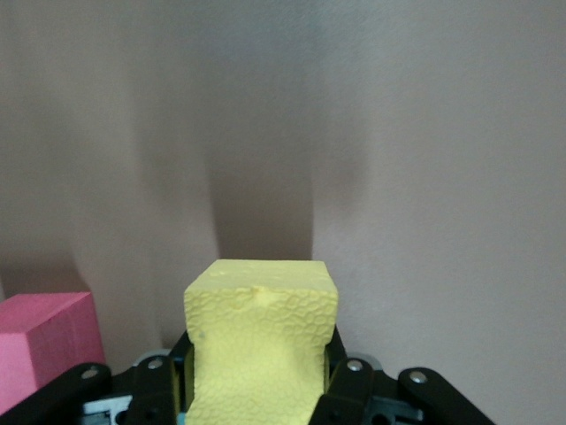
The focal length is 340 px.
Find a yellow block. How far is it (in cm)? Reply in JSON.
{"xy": [262, 316], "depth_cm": 12.9}
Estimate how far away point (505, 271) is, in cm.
22.4
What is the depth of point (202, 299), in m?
0.128
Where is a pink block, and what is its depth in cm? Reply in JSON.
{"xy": [49, 334], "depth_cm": 20.9}
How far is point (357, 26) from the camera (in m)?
0.204
